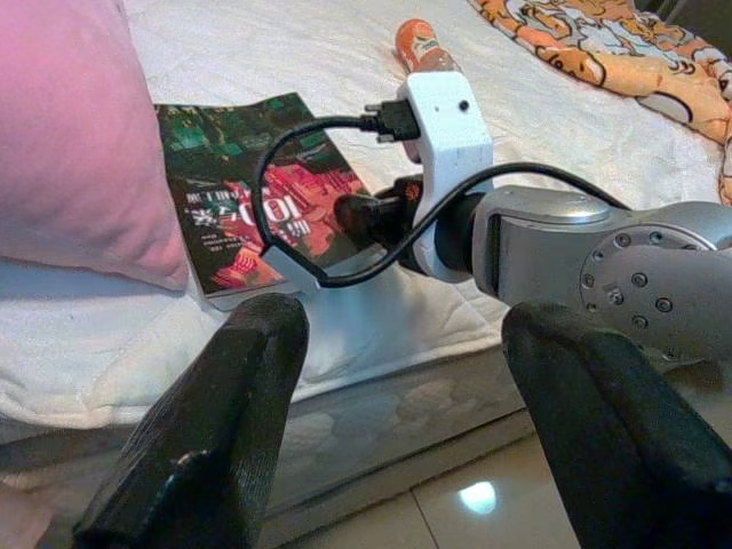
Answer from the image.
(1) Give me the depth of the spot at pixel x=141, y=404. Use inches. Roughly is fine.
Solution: The camera is 10 in from the spot at pixel x=141, y=404.
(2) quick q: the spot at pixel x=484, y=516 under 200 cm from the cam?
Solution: Yes
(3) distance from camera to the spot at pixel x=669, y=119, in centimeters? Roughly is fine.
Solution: 82 cm.
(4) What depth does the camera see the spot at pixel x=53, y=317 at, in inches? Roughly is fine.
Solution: It's 10 in away.
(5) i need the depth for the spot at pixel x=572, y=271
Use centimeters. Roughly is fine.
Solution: Maybe 20 cm.
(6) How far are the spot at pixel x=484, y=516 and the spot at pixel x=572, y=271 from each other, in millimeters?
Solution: Straight line: 829 mm.
